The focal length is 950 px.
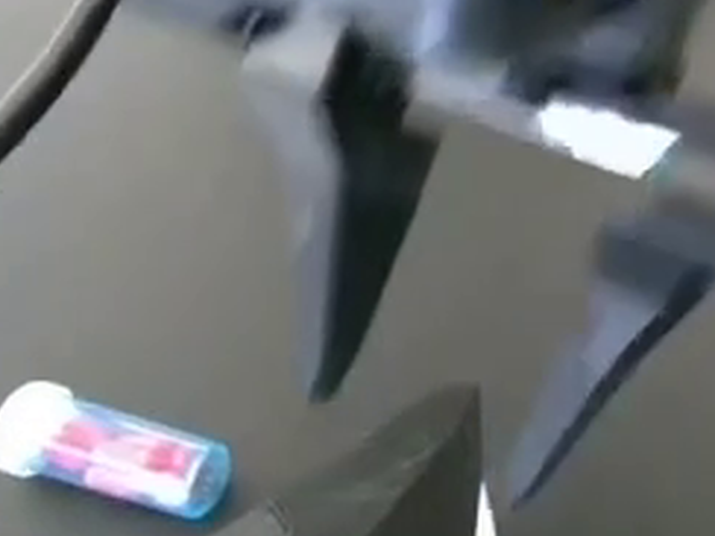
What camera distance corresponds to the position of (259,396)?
322mm

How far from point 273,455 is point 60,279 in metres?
0.117

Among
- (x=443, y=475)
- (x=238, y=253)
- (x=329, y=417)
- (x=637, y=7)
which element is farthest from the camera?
(x=238, y=253)

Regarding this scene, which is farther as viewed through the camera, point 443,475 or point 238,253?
point 238,253

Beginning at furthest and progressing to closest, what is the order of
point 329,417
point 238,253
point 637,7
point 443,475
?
1. point 238,253
2. point 329,417
3. point 637,7
4. point 443,475

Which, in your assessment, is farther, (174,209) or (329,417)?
(174,209)

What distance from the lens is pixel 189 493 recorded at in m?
0.285

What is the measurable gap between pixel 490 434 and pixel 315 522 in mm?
228

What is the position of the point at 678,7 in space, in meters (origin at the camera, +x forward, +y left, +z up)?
(0.180, -0.063, 0.052)

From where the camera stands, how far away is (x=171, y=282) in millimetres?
364

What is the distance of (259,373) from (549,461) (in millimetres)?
145

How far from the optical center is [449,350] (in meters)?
0.321

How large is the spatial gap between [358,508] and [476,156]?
0.318 meters

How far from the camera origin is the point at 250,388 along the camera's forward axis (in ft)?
1.068

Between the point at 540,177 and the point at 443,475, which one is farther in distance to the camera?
the point at 540,177

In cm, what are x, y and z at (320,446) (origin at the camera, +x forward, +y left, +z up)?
(30.5, 0.9, -5.5)

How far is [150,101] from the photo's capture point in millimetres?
442

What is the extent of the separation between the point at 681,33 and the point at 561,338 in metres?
0.149

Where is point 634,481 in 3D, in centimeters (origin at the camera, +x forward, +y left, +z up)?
(27.5, -8.3, -6.5)

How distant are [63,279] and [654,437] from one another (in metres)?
0.218

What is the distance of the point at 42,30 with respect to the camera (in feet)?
1.615

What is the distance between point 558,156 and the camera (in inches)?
14.83

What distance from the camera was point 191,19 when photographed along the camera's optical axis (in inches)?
8.79
